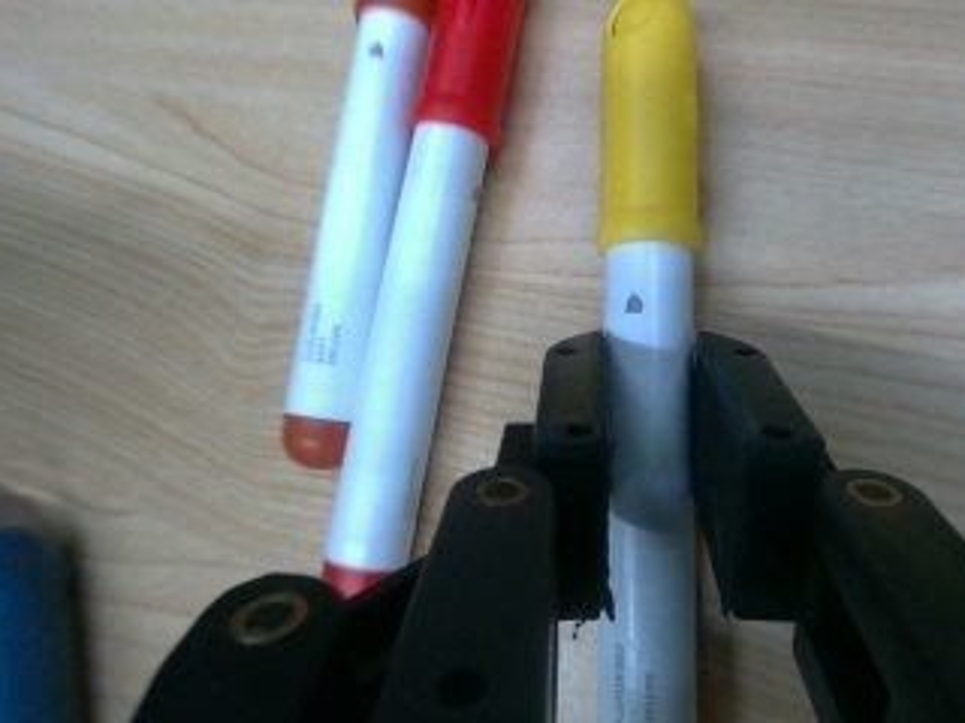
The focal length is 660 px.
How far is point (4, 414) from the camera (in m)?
0.162
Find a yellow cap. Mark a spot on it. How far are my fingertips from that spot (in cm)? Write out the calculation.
Where the fingertips would meet: at (635, 399), depth ≈ 11.2 cm
Yellow cap: at (649, 37), depth ≈ 9.6 cm
Forward = object depth − fingertip depth = 9.6 − 11.2 = -1.6 cm
Right of the fingertips ≈ 0.1 cm
Down from the fingertips ≈ -5.4 cm
Distance = √(forward² + right² + down²) = √((-1.6)² + 0.1² + (-5.4)²) = 5.6 cm
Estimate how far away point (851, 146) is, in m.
0.115
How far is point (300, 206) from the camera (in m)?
0.146
